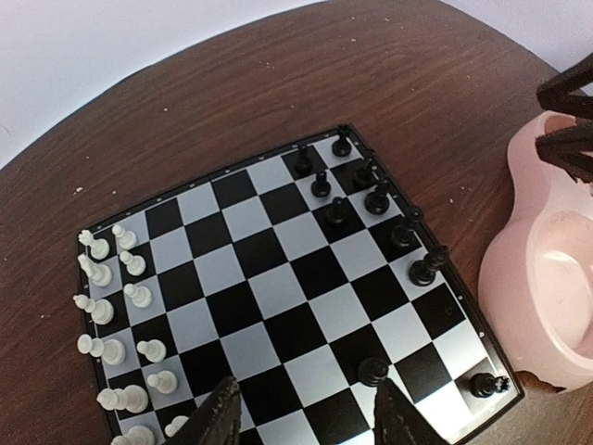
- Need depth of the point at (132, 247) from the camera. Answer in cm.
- 22.8 cm
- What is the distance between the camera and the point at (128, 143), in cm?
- 30.9 cm
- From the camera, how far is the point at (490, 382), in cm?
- 16.3 cm
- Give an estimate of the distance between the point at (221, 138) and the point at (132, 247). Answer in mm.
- 143 mm
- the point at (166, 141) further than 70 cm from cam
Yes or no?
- no
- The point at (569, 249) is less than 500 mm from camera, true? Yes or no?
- yes
